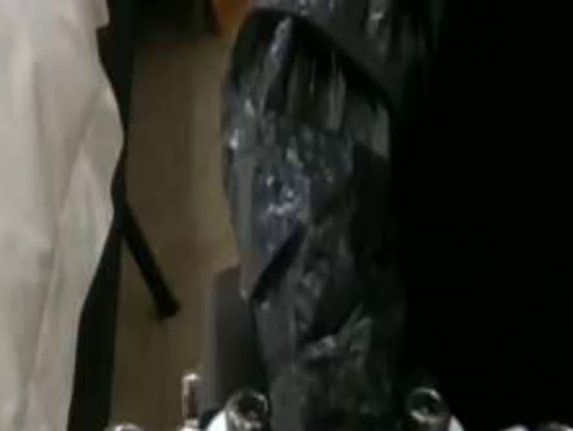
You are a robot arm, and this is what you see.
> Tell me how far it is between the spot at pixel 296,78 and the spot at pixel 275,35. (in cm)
It's about 0.7 cm.
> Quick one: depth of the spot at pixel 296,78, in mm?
The depth is 117 mm.
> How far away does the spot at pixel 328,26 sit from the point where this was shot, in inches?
It's about 4.6 in away.
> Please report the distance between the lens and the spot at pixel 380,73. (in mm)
About 118 mm from the camera.
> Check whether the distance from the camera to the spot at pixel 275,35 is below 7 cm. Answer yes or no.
No.
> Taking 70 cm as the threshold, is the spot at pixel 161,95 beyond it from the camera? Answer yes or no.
Yes.
